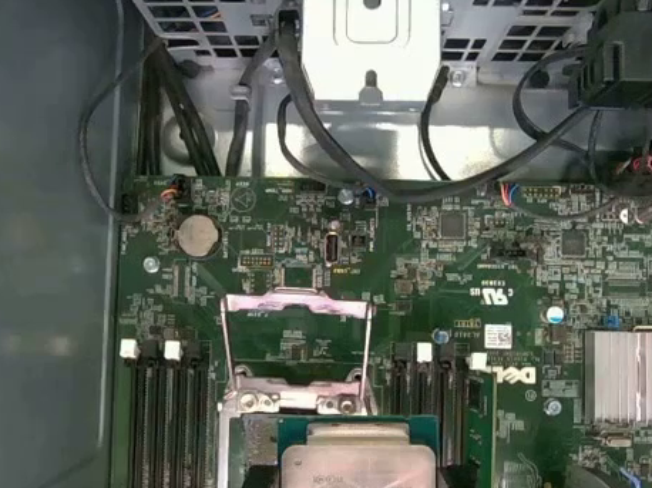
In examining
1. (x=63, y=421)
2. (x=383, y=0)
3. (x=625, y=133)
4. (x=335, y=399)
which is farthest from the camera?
(x=625, y=133)

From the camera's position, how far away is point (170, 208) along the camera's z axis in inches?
10.98

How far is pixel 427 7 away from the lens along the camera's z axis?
0.200m

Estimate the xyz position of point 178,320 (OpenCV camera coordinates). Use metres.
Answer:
(-0.071, 0.037, 0.273)

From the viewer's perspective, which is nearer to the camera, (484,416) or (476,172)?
(484,416)

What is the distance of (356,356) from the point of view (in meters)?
0.268

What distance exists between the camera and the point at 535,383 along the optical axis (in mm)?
264

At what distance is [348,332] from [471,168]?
0.342 feet

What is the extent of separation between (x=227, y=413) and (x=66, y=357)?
7.7 centimetres

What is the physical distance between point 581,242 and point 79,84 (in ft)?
0.781

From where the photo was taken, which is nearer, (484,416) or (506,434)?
(484,416)

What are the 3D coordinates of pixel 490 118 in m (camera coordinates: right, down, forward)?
(0.084, -0.064, 0.292)

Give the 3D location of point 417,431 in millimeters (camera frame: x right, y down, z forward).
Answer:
(27, 55, 162)

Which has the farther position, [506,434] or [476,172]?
[476,172]

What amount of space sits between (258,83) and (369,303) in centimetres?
13.0

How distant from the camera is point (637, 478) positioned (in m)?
0.244

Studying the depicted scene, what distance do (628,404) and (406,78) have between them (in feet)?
0.585

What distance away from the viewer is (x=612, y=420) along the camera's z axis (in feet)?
0.828

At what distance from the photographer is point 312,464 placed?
0.153 m

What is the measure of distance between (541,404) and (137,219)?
0.686 ft

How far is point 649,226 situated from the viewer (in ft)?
0.886

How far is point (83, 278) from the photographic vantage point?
246 mm

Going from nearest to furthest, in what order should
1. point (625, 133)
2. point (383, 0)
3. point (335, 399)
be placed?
point (383, 0) → point (335, 399) → point (625, 133)
